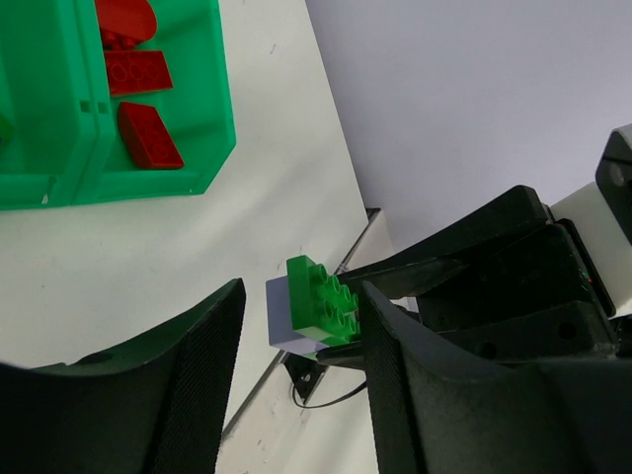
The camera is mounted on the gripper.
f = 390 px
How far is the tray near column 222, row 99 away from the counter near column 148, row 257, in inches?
My estimate is 6.0 in.
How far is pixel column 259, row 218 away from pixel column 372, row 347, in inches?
My estimate is 14.7 in.
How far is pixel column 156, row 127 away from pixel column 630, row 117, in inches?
My estimate is 22.7 in.
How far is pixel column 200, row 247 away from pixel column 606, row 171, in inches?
My estimate is 13.2 in.
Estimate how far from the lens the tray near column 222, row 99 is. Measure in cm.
Depth: 31.9 cm.
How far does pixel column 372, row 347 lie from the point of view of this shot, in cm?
Roughly 11.0 cm.
